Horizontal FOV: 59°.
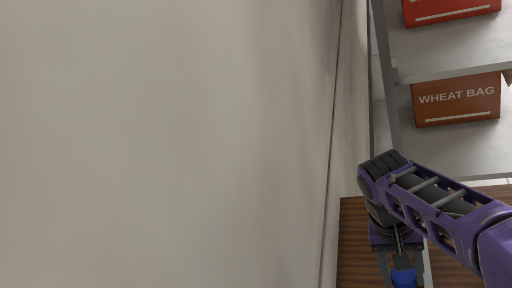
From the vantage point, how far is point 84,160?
0.936 feet

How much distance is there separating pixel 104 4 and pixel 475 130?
5.422 ft

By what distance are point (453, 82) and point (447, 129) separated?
195 mm

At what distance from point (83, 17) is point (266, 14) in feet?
1.565

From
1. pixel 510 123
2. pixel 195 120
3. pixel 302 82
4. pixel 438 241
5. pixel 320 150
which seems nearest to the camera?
pixel 195 120

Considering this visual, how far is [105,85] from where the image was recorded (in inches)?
12.39

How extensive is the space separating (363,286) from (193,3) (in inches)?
30.51

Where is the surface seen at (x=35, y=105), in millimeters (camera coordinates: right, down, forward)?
(-122, -21, 253)

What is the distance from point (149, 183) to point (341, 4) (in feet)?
5.572

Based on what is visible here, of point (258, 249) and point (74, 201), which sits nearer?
point (74, 201)

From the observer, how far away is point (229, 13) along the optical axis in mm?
573

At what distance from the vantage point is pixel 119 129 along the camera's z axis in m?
0.324

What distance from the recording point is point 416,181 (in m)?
0.570

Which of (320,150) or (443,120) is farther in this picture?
(443,120)

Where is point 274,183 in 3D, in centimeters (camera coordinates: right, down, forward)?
(2.7, 5.8, 67.1)

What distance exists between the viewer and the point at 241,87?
583mm

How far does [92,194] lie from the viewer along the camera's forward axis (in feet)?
0.947

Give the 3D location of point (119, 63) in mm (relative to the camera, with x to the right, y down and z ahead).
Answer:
(-100, -59, 334)

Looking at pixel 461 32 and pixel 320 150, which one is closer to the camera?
pixel 320 150

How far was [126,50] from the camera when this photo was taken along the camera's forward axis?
1.129ft

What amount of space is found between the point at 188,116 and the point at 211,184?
76 mm

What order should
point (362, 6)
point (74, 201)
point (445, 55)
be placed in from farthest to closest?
point (362, 6)
point (445, 55)
point (74, 201)

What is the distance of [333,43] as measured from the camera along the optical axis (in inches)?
59.12
